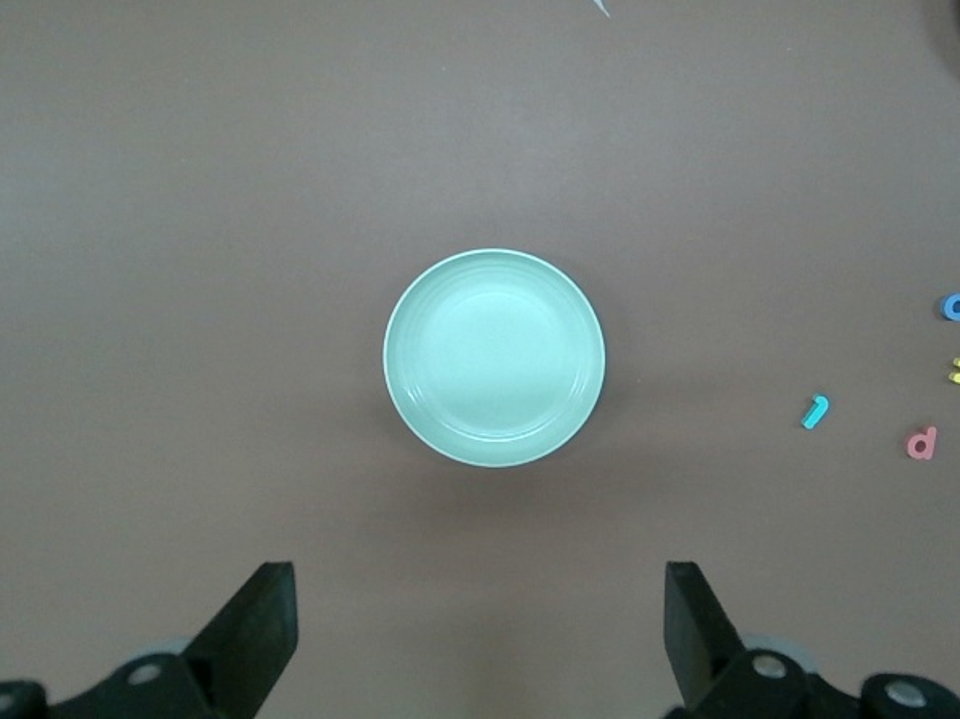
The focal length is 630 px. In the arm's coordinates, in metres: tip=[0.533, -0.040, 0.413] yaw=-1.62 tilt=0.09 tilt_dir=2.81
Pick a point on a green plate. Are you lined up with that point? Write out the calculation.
Green plate: pixel (492, 340)
Going straight down, the gripper lands at: (521, 329)
Offset right in the picture ≈ -0.026 m
Offset up in the picture ≈ -0.010 m
Picture right, in the arm's axes = (cos(yaw), sin(yaw)) = (cos(-1.62), sin(-1.62)) = (-0.049, -0.999)
Picture up, in the arm's axes = (-sin(yaw), cos(yaw)) = (0.999, -0.049)
Move = offset right * picture right + offset up * picture up = -0.026 * (-0.049, -0.999) + (-0.010) * (0.999, -0.049) = (-0.009, 0.026) m
Target = tip + move = (0.533, -0.040) + (-0.009, 0.026) = (0.524, -0.014) m
Distance to move = sqrt((-0.009)^2 + 0.026^2) = 0.028 m
Lined up (within 0.02 m)? 0.028 >= 0.02, so no
